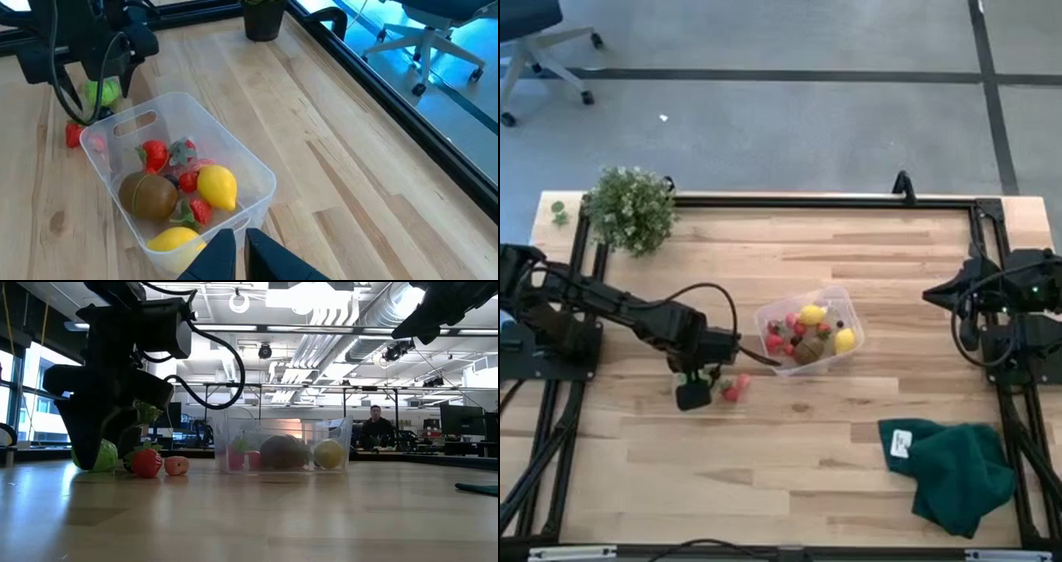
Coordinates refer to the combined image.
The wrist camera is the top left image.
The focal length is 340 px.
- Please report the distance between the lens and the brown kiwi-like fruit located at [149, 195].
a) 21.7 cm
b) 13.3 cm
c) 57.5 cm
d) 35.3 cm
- d
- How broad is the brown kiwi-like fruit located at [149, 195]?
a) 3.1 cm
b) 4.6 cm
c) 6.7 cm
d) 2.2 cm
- c
